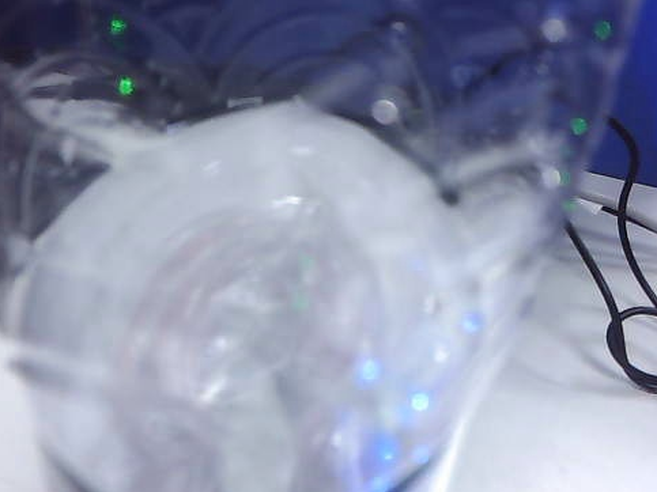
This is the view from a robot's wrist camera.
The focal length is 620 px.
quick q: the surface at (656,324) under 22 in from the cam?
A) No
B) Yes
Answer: B)
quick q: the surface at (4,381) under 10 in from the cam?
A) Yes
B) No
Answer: A)
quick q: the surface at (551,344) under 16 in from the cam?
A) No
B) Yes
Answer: B)
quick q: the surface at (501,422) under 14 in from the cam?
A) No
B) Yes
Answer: B)
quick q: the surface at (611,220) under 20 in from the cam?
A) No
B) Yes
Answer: B)
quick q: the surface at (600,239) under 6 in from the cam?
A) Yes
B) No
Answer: B)
